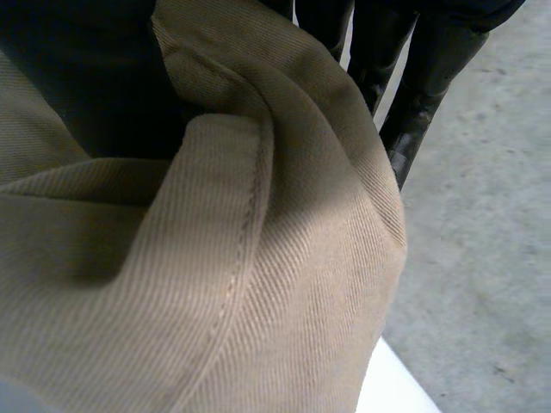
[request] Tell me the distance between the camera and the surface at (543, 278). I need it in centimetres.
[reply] Around 49.1 cm
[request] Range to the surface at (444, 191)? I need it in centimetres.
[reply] Around 55.2 cm
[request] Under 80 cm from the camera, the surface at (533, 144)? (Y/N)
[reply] Y
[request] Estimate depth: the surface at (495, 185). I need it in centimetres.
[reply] Around 52.7 cm
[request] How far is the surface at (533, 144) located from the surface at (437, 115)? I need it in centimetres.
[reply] Around 14.5 cm
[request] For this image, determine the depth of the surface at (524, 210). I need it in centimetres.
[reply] Around 51.0 cm
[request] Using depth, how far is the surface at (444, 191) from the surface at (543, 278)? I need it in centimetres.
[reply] Around 18.4 cm
